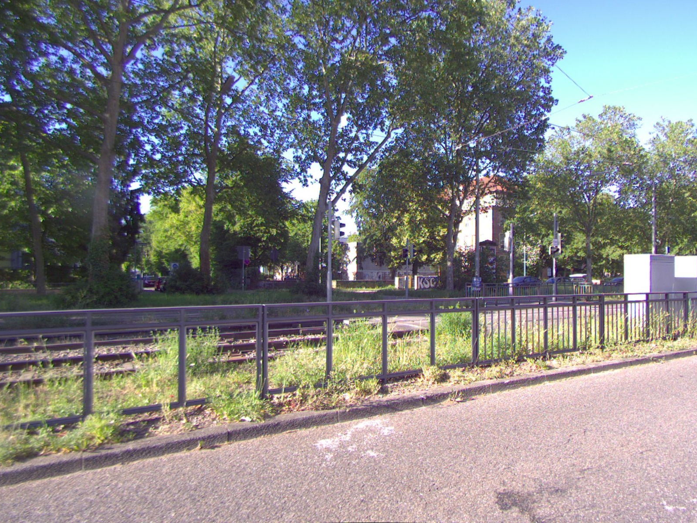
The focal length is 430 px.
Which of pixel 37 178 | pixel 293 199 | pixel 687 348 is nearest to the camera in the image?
pixel 687 348

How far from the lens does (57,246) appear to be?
106ft

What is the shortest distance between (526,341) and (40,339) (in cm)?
873

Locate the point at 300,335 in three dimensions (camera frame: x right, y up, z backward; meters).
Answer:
(-0.99, -1.50, -9.06)

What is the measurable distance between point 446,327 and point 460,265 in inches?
1029

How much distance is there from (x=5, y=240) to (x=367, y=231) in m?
39.4

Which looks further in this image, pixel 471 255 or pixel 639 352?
pixel 471 255

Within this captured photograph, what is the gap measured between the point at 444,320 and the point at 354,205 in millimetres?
52480

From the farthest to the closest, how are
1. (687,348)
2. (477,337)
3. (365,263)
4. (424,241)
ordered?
(365,263) → (424,241) → (687,348) → (477,337)

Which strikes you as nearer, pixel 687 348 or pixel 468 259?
pixel 687 348

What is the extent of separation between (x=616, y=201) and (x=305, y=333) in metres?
51.3

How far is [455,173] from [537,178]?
20.0 meters

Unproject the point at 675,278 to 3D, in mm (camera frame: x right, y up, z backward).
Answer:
(7493, -369, -9350)

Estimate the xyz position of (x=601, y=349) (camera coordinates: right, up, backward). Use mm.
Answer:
(4022, -1338, -6552)

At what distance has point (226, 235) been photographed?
49.1m

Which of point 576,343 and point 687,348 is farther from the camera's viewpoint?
point 687,348

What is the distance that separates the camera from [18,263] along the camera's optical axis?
36214mm

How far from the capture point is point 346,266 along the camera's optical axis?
73307mm

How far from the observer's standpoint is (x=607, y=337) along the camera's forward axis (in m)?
6.96

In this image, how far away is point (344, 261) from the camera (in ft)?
244

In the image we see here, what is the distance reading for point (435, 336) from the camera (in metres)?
6.83

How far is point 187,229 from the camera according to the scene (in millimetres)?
55376

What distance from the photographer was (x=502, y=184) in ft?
98.9
